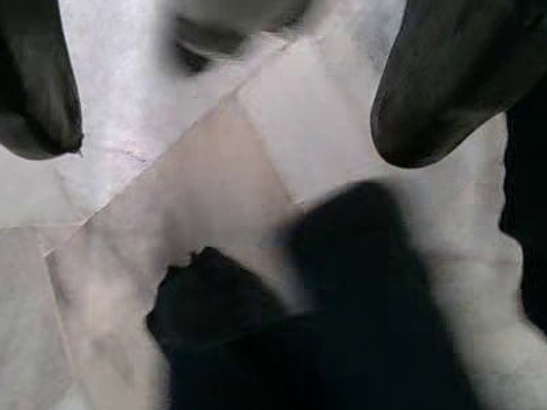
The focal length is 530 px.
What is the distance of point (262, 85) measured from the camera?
610 mm

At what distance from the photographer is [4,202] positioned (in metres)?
0.557

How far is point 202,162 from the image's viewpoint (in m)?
0.601

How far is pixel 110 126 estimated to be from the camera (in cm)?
57.6

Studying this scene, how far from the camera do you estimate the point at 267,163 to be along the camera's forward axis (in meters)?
0.619

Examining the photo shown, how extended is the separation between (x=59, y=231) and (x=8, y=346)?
14.7cm

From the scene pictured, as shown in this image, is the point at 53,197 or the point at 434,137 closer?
the point at 434,137

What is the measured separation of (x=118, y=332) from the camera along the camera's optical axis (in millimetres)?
596

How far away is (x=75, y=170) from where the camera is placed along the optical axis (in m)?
0.571

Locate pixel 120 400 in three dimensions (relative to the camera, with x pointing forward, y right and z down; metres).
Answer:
(0.604, -0.179, 0.229)

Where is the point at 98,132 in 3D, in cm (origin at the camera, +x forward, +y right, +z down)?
(57.3, -19.6, -8.1)

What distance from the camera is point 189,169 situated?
599mm

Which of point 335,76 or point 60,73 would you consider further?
point 335,76

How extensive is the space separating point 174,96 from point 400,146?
52.0 cm

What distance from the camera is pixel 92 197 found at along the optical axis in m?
0.577

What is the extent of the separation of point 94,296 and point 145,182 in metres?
0.143

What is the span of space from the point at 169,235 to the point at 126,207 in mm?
58

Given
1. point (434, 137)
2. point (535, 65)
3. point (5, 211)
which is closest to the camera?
point (535, 65)

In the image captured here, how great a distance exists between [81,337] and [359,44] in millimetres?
471

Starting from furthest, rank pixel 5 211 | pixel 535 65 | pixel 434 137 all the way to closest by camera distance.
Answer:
pixel 5 211
pixel 434 137
pixel 535 65

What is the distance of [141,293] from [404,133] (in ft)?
1.787

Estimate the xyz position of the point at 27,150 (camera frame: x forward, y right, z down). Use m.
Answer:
(0.087, -0.042, -0.009)

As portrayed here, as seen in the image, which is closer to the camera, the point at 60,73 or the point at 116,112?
the point at 60,73
